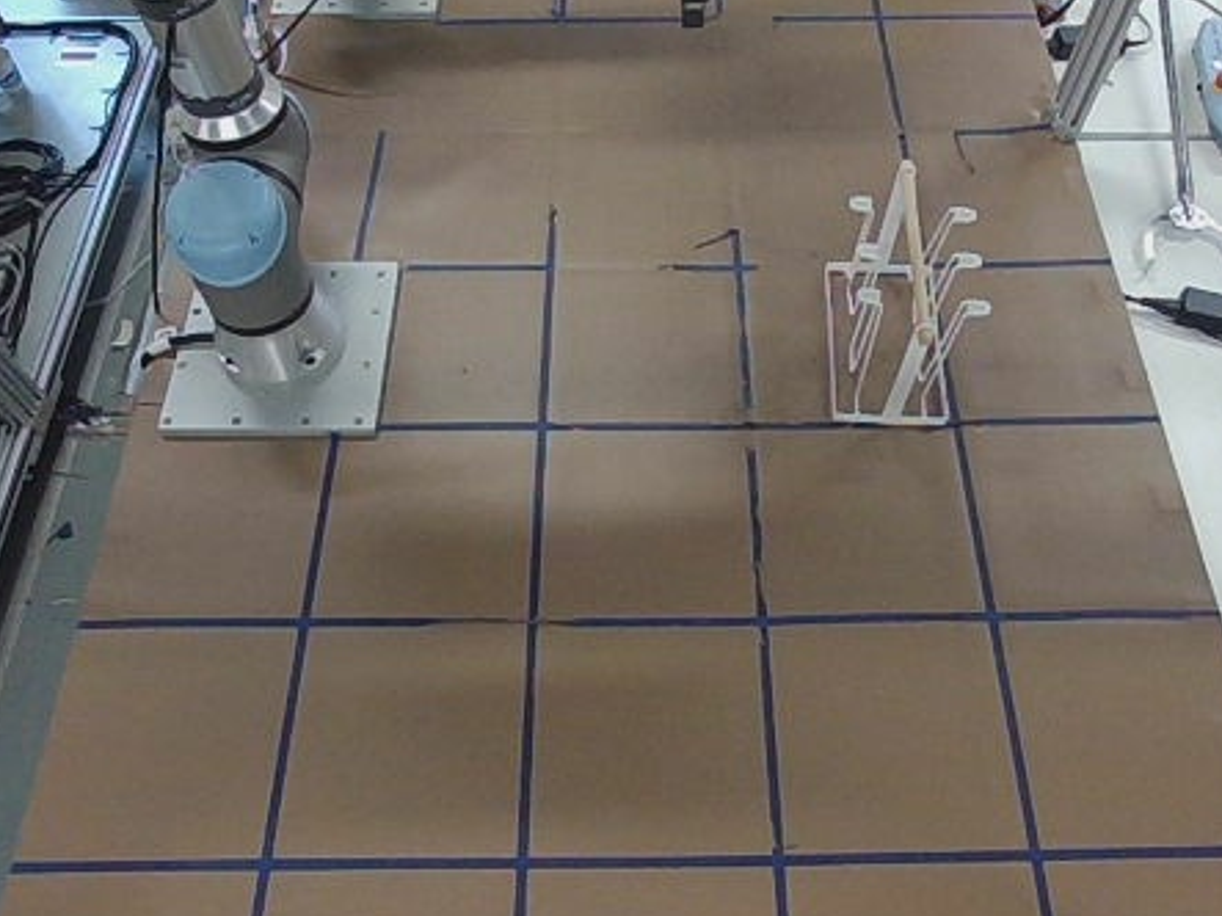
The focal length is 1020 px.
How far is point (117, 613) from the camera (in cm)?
106.9
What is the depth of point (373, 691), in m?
1.030
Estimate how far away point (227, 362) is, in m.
1.188
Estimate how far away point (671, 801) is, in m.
0.974
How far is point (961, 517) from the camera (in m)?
1.118
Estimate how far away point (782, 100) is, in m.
1.454
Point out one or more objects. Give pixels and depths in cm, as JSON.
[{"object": "metal claw tool", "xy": [1184, 216], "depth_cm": 140.9}, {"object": "white wire cup rack", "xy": [889, 335], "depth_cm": 123.4}, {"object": "black power adapter", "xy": [1206, 307], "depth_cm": 133.4}]
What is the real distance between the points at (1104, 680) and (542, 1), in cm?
124.6
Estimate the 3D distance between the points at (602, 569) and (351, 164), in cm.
70.1
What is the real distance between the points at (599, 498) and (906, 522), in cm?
33.8
